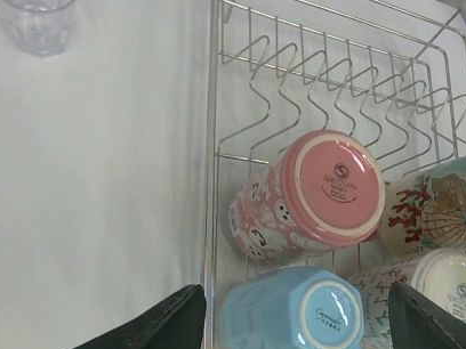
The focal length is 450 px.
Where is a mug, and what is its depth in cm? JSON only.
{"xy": [315, 202], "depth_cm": 30.2}
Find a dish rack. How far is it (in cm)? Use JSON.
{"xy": [359, 49], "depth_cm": 54.4}
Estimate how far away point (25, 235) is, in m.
0.352
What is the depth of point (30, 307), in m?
0.343
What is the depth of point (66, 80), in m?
0.392
